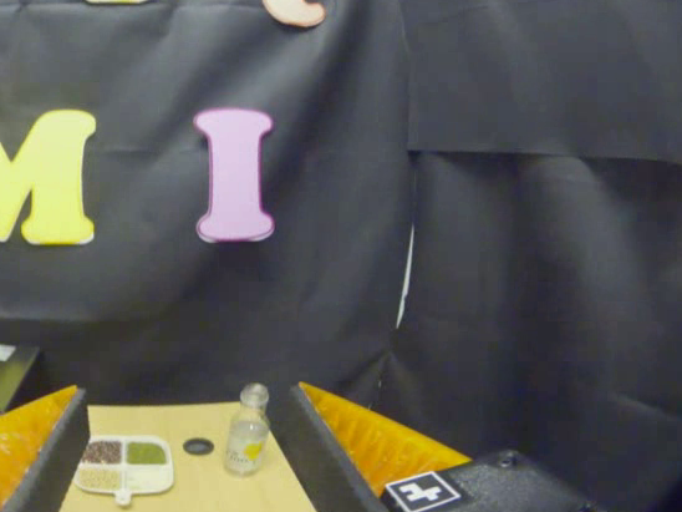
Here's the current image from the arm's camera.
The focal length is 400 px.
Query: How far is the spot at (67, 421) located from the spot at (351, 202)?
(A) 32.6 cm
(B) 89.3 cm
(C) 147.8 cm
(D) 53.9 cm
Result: (B)
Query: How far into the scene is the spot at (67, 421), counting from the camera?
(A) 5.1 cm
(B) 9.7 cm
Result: (B)
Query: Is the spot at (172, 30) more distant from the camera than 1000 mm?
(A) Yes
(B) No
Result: (B)
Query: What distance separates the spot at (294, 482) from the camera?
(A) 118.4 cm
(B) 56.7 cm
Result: (B)
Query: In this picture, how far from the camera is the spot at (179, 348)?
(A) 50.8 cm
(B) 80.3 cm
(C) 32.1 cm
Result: (B)
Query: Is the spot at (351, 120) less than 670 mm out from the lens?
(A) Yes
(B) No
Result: (B)
